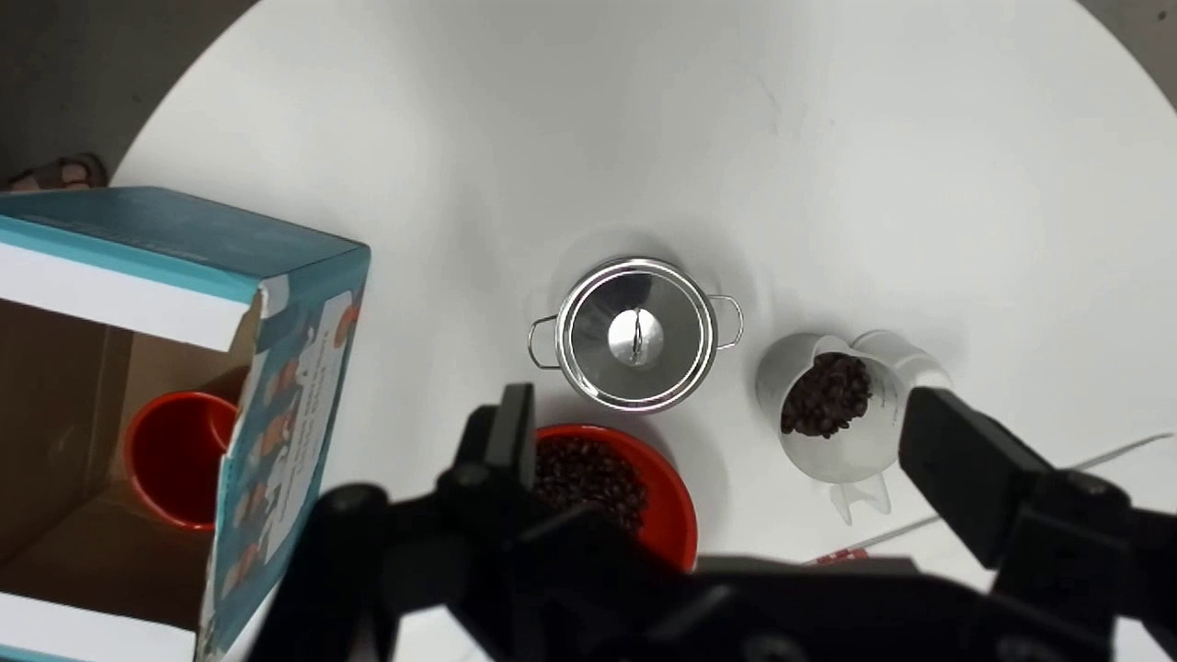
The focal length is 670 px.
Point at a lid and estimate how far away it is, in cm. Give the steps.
Position in the image: (598, 344)
Edge pixels: (557, 334), (714, 334)
Span in pixels = 714 - 557 = 157 px
True span ≈ 9.6 cm
Distance from the camera = focal length × true span / span in pixels = 670 × 9.6 / 157 = 41.0 cm
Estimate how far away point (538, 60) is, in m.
0.440
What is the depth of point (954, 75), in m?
0.447
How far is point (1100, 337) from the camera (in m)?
0.487
